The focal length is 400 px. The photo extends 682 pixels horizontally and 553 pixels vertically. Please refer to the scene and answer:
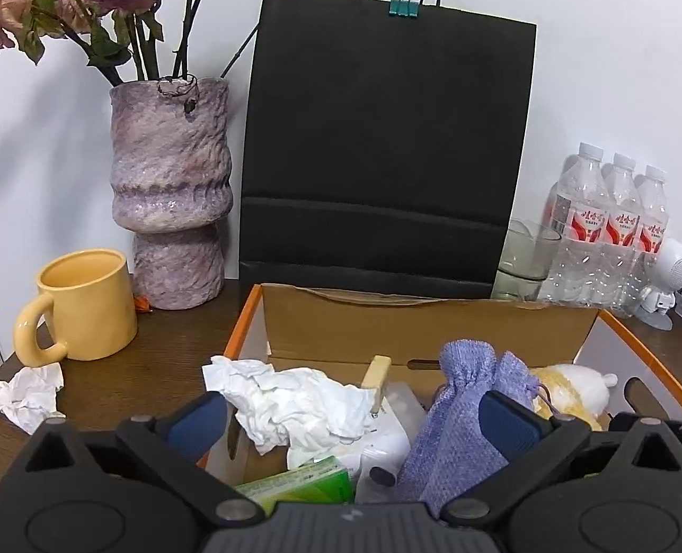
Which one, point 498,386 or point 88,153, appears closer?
point 498,386

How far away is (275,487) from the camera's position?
17.0 cm

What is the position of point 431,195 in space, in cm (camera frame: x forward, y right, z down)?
(35.2, 8.2, -7.5)

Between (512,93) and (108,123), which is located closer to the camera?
(512,93)

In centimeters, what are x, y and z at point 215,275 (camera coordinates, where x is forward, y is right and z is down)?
(43.1, -14.1, -0.2)

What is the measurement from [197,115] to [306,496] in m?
0.323

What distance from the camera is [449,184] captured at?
346 mm

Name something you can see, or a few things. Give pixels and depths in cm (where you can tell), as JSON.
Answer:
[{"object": "stray tissue wad", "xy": [11, 395]}, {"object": "yellow mug", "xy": [80, 308], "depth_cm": 28.8}]

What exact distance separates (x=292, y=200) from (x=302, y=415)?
21.8cm

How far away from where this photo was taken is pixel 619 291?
0.465m

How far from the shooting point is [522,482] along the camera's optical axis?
6.3 centimetres

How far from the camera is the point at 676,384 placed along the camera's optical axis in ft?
0.707

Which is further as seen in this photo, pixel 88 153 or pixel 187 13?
pixel 88 153

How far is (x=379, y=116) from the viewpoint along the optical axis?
0.330m

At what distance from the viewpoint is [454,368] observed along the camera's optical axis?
0.701 feet

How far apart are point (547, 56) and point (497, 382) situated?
419mm

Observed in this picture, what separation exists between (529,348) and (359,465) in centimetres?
23.2

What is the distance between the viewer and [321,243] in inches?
14.71
